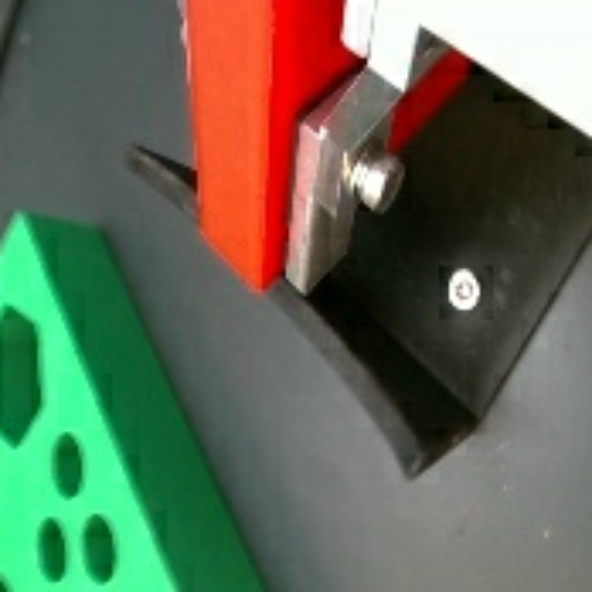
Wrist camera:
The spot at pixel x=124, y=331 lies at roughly 0.255 m from the camera.
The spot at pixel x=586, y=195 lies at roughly 0.176 m from the camera.
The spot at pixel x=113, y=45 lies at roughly 0.290 m from the camera.
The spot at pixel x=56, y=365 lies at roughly 0.229 m from the camera.
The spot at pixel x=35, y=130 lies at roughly 0.321 m from the camera.
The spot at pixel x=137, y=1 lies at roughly 0.283 m from the camera.
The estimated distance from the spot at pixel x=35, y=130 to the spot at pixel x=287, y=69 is 0.268 m.
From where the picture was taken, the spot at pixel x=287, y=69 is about 0.112 m away.
